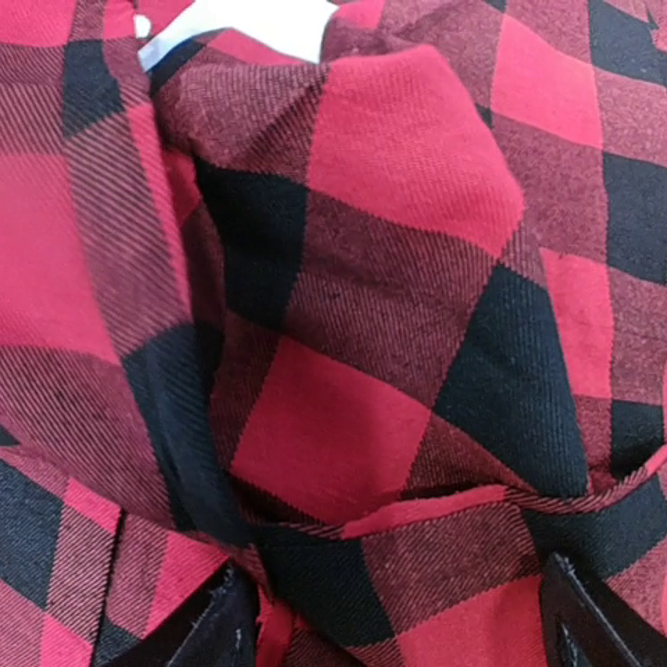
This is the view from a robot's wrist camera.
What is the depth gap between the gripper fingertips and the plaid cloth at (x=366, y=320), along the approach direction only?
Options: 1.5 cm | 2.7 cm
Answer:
2.7 cm
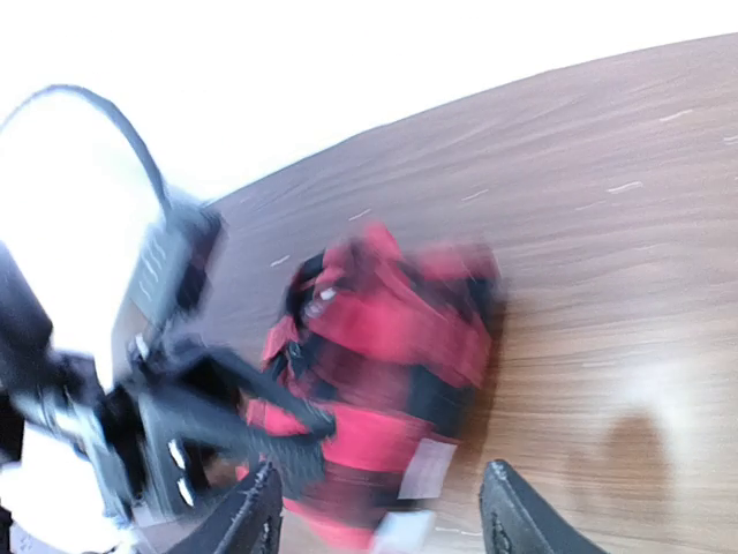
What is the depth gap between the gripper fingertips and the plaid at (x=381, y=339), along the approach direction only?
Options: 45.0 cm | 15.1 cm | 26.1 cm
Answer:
15.1 cm
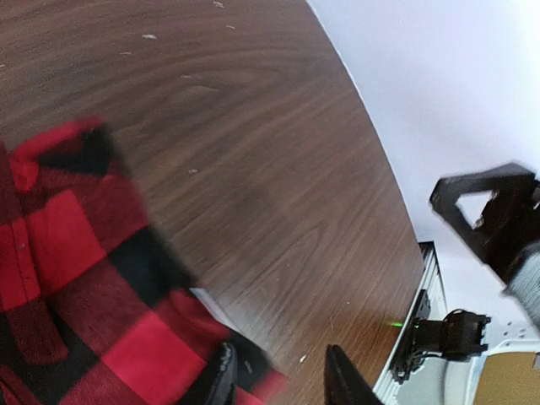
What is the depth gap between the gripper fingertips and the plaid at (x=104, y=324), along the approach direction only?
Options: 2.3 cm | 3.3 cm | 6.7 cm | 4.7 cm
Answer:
4.7 cm
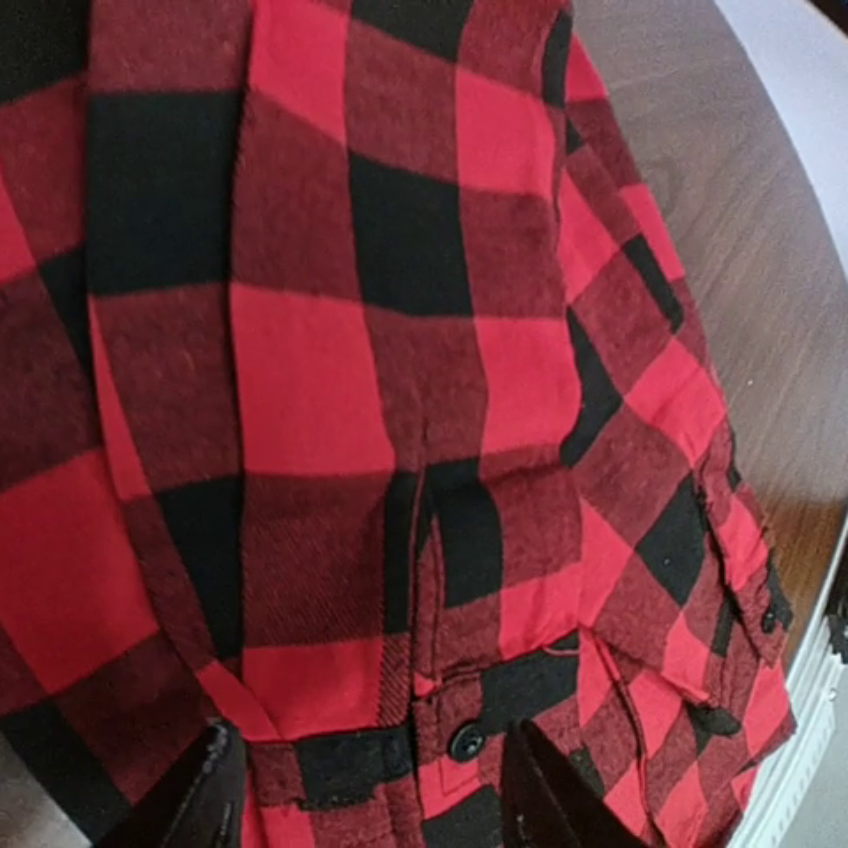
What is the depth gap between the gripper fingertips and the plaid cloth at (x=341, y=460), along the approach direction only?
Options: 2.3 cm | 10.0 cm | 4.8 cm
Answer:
4.8 cm
